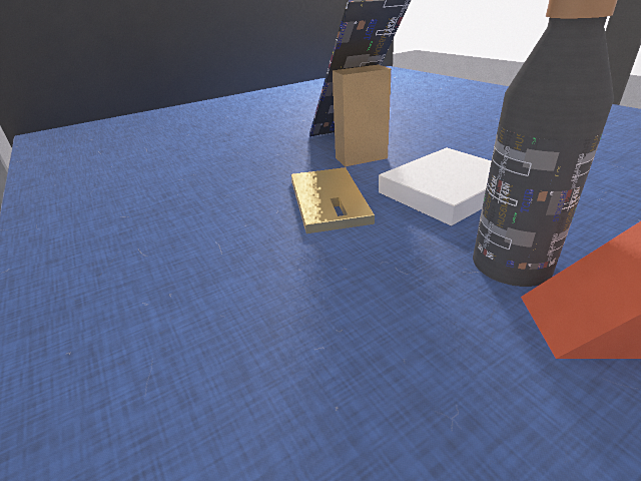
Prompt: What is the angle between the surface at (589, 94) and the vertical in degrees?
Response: roughly 23 deg

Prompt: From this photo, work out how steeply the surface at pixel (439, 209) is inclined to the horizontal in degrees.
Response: roughly 90 deg

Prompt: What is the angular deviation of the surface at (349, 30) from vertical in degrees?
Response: roughly 43 deg

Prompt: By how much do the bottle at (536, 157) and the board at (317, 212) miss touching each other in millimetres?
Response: roughly 87 mm

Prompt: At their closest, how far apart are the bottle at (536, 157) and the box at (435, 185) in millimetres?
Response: roughly 34 mm

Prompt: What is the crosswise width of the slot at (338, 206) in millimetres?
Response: roughly 9 mm

